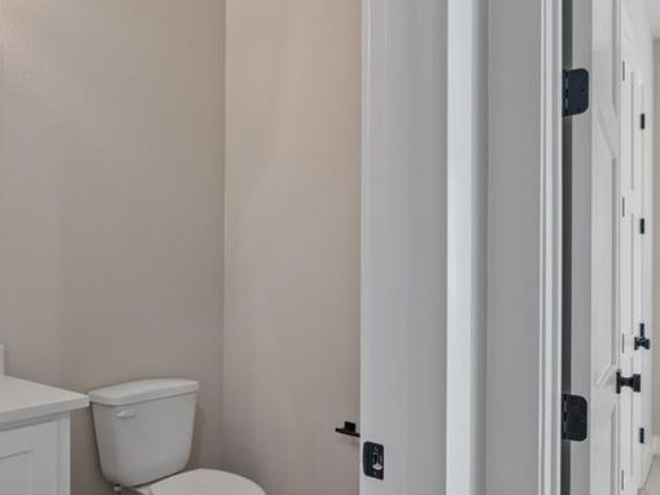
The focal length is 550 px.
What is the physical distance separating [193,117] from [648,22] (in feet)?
9.38

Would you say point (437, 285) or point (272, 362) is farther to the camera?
point (272, 362)

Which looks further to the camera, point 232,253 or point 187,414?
point 232,253

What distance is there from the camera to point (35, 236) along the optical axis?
1824mm

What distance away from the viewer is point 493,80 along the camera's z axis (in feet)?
2.94

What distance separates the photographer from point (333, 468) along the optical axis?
209cm

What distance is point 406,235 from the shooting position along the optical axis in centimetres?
77

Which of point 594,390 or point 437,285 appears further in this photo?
point 594,390

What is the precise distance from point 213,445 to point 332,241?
3.55ft

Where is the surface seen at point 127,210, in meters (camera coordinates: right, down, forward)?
(-0.78, -0.14, 2.12)

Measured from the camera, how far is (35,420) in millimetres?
1307

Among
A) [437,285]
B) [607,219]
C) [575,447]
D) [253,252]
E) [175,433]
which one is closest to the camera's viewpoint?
[437,285]

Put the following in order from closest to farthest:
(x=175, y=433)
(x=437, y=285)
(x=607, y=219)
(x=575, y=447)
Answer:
(x=437, y=285) < (x=575, y=447) < (x=607, y=219) < (x=175, y=433)

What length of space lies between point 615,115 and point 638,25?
182 centimetres

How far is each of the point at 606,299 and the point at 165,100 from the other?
181 centimetres

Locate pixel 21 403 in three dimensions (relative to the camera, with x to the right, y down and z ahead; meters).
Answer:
(-0.77, 0.39, 1.31)

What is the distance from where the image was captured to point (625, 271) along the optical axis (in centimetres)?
218

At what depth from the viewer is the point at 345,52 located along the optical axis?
2.18 meters

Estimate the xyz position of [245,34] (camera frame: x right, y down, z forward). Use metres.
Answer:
(-0.38, -0.93, 2.53)

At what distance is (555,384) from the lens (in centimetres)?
87

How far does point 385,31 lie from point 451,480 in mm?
623

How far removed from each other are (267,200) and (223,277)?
1.39ft

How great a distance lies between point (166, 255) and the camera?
2251mm
